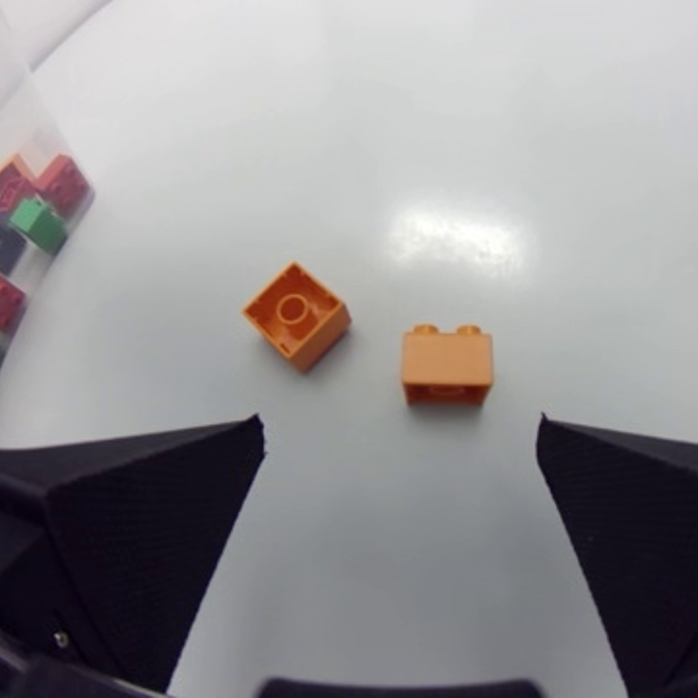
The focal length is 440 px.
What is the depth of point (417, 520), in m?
0.158
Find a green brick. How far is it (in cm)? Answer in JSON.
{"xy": [35, 220], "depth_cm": 20.3}
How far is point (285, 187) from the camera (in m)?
0.231
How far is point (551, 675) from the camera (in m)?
0.124
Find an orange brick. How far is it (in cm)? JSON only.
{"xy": [444, 359], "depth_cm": 15.2}
